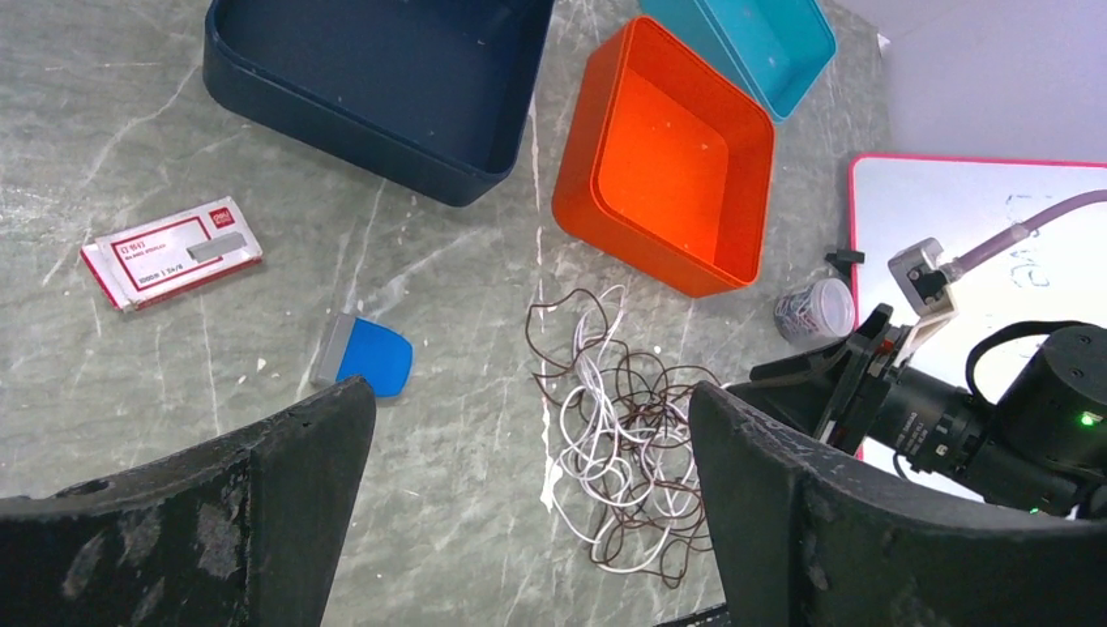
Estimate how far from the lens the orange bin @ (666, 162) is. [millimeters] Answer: 529 millimeters
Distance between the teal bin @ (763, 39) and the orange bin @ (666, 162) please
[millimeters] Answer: 251 millimeters
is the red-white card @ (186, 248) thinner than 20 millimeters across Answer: no
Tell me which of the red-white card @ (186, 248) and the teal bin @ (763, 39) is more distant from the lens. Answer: the teal bin
